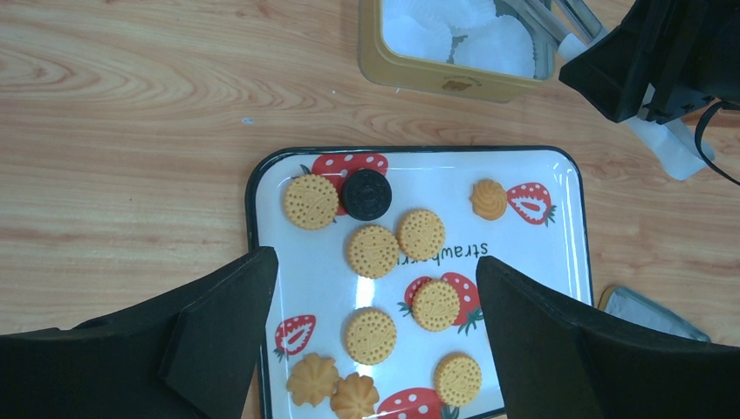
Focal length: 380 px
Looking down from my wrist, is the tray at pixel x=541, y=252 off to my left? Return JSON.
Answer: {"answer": false}
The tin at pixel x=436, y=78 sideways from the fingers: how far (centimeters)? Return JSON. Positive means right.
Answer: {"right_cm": 5.2}
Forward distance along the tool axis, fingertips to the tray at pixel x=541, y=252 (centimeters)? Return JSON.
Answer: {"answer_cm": 15.2}
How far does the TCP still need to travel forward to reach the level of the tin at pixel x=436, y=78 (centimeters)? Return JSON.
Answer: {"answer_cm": 23.9}
